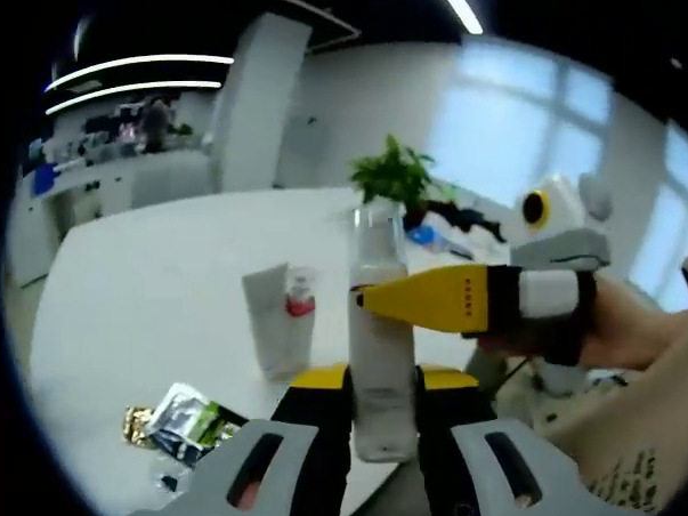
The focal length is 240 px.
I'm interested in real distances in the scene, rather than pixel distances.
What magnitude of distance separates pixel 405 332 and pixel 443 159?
2335 mm

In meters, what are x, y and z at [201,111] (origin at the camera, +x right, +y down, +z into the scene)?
(-3.297, -3.207, 3.964)

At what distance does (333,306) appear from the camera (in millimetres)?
510

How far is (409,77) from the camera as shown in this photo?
197.1 centimetres

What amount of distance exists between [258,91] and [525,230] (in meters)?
2.885

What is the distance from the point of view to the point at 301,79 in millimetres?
2849

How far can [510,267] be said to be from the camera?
8.4 centimetres

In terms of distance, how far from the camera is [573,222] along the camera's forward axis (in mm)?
95

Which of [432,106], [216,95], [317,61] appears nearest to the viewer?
[432,106]

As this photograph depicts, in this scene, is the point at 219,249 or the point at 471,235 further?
the point at 471,235

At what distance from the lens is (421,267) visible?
2.481ft

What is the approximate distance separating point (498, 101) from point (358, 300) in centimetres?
242.6

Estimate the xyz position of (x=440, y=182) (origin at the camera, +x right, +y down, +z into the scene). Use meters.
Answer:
(0.906, -0.730, 2.095)

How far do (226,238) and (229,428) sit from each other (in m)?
0.566

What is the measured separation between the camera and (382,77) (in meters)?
2.149

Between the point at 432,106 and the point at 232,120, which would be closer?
the point at 432,106

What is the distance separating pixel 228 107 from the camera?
208.7 centimetres
